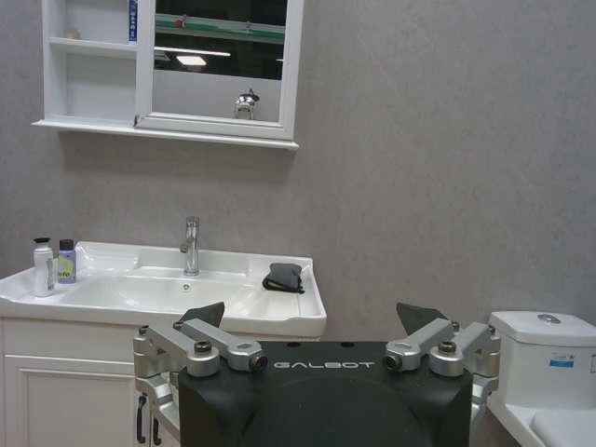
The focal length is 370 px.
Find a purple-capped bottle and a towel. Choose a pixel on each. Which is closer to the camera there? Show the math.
Purple-capped bottle: at (65, 262), depth ≈ 99.5 cm
Towel: at (284, 276), depth ≈ 112.4 cm
Compare the depths: 99.5 < 112.4
Answer: purple-capped bottle
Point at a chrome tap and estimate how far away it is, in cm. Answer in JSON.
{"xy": [191, 244], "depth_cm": 116.6}
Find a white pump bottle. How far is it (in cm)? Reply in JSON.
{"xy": [43, 266], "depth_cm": 89.6}
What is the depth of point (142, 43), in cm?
104.9
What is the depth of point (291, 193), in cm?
124.1
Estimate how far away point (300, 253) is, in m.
1.274
